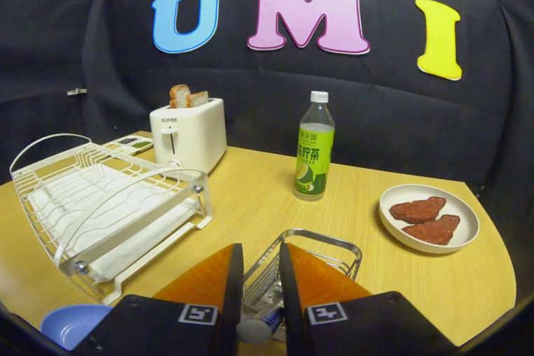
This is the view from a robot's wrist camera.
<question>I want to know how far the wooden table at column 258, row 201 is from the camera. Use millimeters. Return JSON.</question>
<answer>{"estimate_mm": 400}</answer>
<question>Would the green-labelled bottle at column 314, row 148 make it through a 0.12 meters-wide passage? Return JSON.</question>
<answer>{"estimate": true}</answer>
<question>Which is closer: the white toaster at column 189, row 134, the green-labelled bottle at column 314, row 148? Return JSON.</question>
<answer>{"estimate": "green-labelled bottle"}</answer>
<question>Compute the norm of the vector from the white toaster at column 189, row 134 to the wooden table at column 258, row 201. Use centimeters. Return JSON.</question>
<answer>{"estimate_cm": 18.9}</answer>
